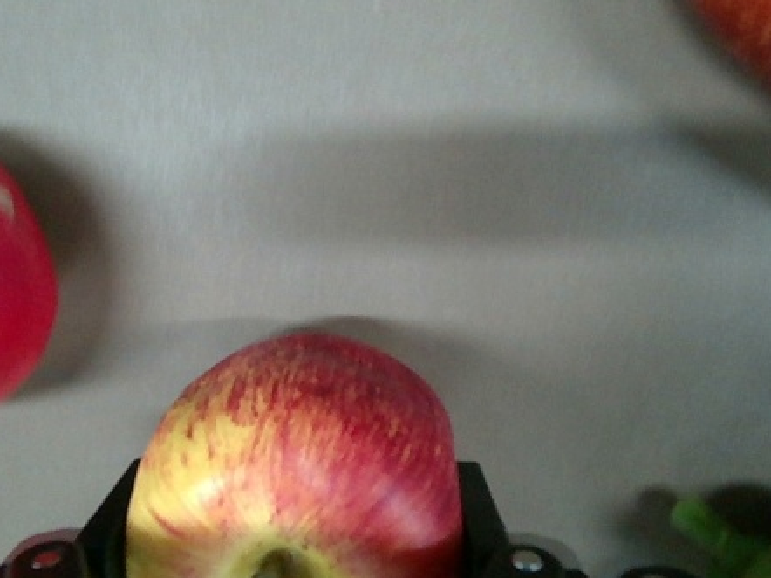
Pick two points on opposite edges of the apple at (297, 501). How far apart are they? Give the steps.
Real size ≈ 6.0 cm
Opposite edges: (131, 501), (459, 501)
Size in pixels = 459 - 131 = 328 px
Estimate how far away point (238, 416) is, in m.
0.119
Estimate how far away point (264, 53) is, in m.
0.170
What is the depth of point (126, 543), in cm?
12.5
